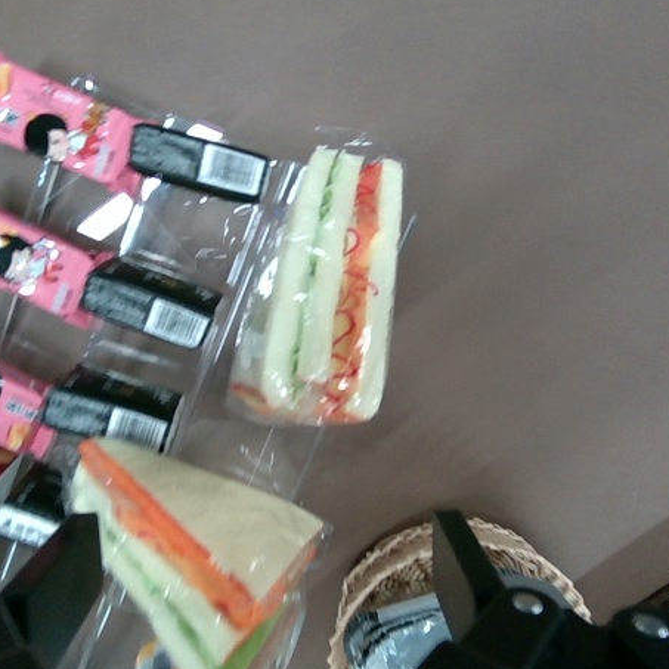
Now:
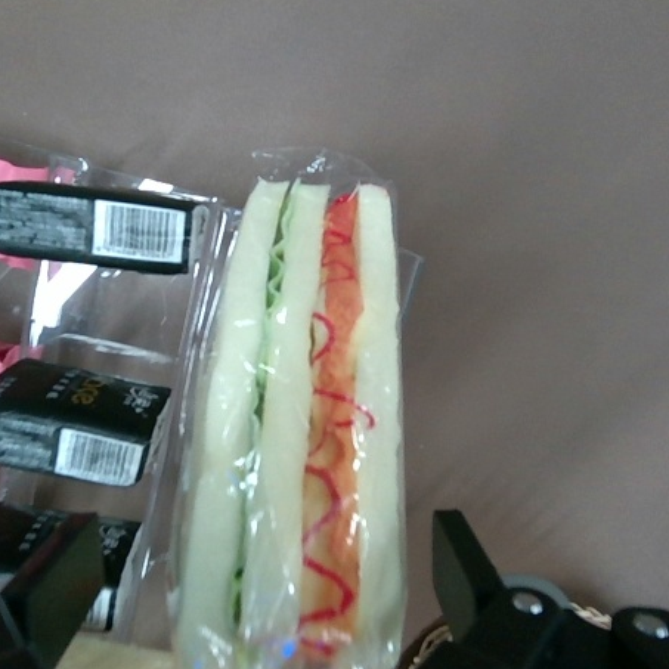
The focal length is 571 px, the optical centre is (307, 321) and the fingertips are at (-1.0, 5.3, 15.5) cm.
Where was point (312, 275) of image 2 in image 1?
[349, 207]
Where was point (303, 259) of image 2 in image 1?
[344, 197]
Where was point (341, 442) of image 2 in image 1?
[359, 297]
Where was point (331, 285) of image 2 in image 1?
[360, 214]
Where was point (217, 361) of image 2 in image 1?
[289, 244]
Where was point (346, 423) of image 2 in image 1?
[362, 288]
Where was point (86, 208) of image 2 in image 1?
[198, 149]
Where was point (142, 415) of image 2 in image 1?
[206, 303]
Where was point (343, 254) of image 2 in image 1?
[368, 199]
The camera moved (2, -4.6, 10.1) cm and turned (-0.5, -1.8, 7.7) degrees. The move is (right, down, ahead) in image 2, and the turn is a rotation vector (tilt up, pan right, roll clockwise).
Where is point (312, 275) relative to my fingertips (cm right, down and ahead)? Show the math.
Same point in image 1: (349, 207)
Lens distortion: small
Corrected for the turn = (349, 207) rotated by (0.5, 1.8, -7.7) degrees = (351, 196)
Parallax in y = 196 − 275 = -79 px
Pixels from centre = 196 − 321 = -125 px
Depth = (focal length × move down − pixels from centre × move ahead) ÷ parallax = (571 × (-4.6) − (-125) × 10.1) ÷ (-79) = (-2626.6 − (-1262.5)) ÷ (-79) = -1364.1 ÷ (-79) = 17.3 cm
Right of the camera = (x − centre x) × depth ÷ focal length = (312 − 307) × 17.3 ÷ 571 = 0.2 cm
Down from the camera = (y − centre y) × depth ÷ focal length = (275 − 321) × 17.3 ÷ 571 = -1.4 cm
Offset = (right, down, depth) − fingertips = (0.2, -1.4, 17.3) − (-1.0, 5.3, 15.5) = (1.2, -6.7, 1.8) cm
If I closed now, would that point be between the fingertips? no
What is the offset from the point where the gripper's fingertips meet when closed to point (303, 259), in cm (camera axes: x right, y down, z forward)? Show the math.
Same point in image 1: (344, 197)
Lens distortion: small
Corrected for the turn = (344, 197) rotated by (0.5, 1.8, -7.7) degrees = (345, 186)
Parallax in y = 186 − 259 = -73 px
Pixels from centre = 186 − 321 = -135 px
Depth = (focal length × move down − pixels from centre × move ahead) ÷ parallax = (571 × (-4.6) − (-135) × 10.1) ÷ (-73) = (-2626.6 − (-1363.5)) ÷ (-73) = -1263.1 ÷ (-73) = 17.3 cm
Right of the camera = (x − centre x) × depth ÷ focal length = (303 − 307) × 17.3 ÷ 571 = -0.1 cm
Down from the camera = (y − centre y) × depth ÷ focal length = (259 − 321) × 17.3 ÷ 571 = -1.9 cm
Offset = (right, down, depth) − fingertips = (-0.1, -1.9, 17.3) − (-1.0, 5.3, 15.5) = (0.9, -7.2, 1.8) cm
If I closed now, would that point be between the fingertips? no
